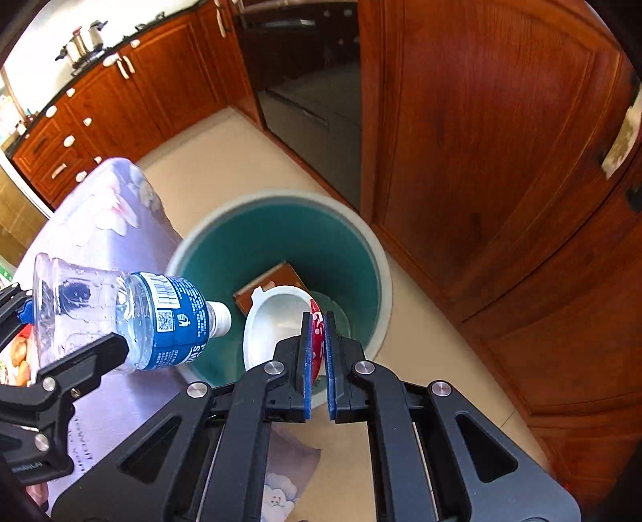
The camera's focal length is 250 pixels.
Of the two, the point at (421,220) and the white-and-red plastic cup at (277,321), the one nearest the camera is the white-and-red plastic cup at (277,321).
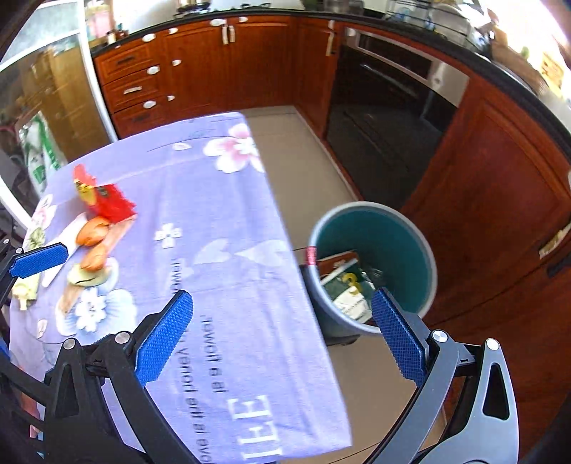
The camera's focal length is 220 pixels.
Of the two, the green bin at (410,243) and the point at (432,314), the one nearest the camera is the green bin at (410,243).
